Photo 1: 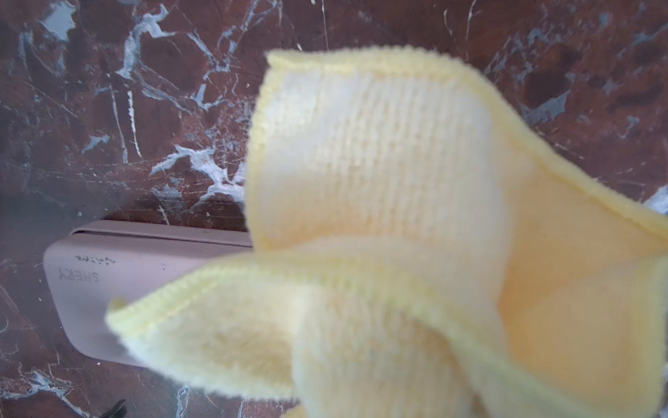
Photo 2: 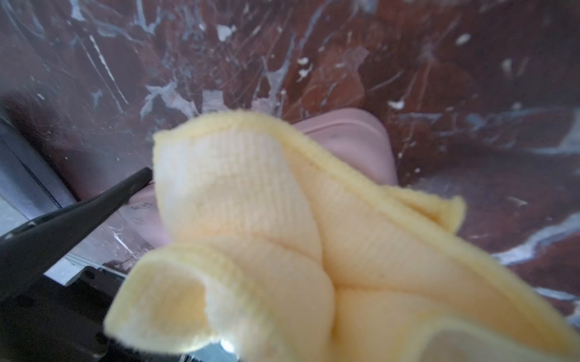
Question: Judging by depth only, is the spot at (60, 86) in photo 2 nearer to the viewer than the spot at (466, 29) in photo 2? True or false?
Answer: false

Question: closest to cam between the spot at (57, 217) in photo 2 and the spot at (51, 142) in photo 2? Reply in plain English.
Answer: In the comparison between the spot at (57, 217) in photo 2 and the spot at (51, 142) in photo 2, the closer to the camera is the spot at (57, 217) in photo 2.

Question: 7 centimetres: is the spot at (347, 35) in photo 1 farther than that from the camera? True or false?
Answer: true

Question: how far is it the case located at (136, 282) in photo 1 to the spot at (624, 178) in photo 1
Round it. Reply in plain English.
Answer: Between the case located at (136, 282) in photo 1 and the spot at (624, 178) in photo 1, the distance is 23 centimetres.

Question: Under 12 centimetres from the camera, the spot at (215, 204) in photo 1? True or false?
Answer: false

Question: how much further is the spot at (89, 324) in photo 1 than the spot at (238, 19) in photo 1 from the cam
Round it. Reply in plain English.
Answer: Taking the spot at (238, 19) in photo 1 as the reference, the spot at (89, 324) in photo 1 is farther away by 5 centimetres.

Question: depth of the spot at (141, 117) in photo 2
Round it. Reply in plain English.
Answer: By my estimate, the spot at (141, 117) in photo 2 is 12 centimetres from the camera.

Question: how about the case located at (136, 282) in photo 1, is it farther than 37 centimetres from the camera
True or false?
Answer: false

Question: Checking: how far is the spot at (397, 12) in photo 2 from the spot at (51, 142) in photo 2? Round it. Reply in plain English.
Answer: The distance separating the spot at (397, 12) in photo 2 and the spot at (51, 142) in photo 2 is roughly 28 centimetres.

